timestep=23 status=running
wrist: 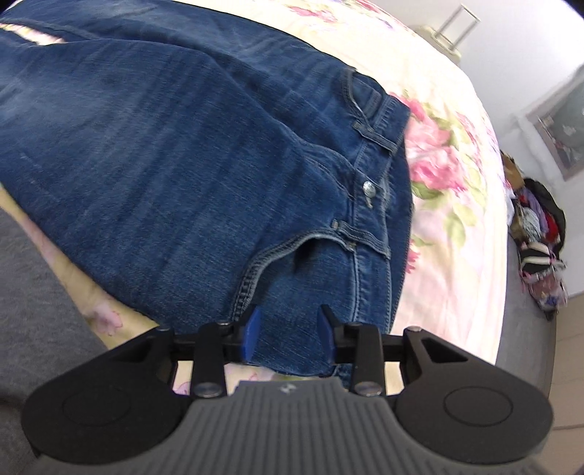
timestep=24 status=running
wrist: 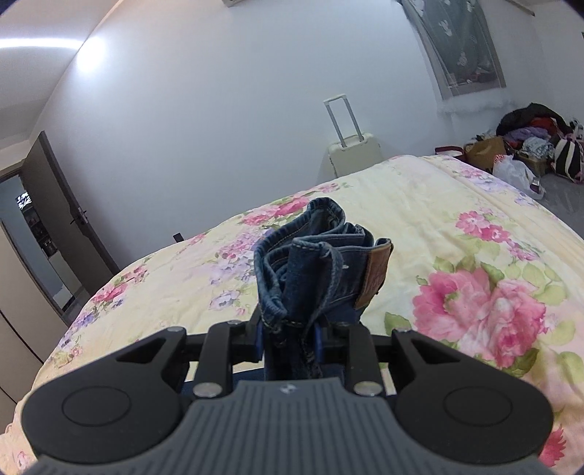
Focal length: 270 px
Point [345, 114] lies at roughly 1712 millimetres from the camera.
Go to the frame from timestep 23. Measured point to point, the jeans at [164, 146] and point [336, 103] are 218 millimetres apart.
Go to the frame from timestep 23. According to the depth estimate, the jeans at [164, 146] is 192 millimetres from the camera.
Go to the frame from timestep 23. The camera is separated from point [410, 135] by 378 millimetres.
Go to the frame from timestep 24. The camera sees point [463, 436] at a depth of 36 millimetres.
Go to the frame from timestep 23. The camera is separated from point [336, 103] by 305 millimetres.
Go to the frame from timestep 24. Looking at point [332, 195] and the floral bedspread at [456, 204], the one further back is point [332, 195].
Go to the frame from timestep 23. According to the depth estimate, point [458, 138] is 386 millimetres from the camera.
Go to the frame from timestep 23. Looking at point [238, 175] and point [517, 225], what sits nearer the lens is point [238, 175].
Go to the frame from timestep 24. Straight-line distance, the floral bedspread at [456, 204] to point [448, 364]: 572 millimetres.
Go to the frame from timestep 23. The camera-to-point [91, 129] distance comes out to 177 millimetres.
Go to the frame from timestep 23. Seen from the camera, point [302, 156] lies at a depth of 236 millimetres.
